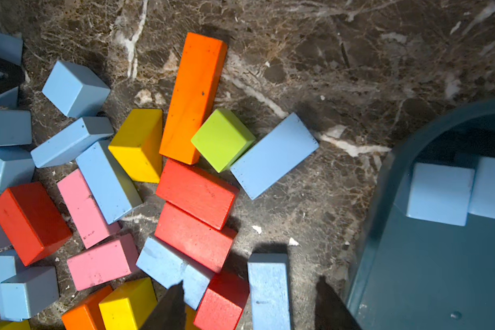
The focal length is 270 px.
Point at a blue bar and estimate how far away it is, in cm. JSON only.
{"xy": [270, 299], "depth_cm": 19.5}
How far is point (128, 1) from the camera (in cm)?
22.4
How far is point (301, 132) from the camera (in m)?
0.182
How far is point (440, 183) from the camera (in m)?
0.148
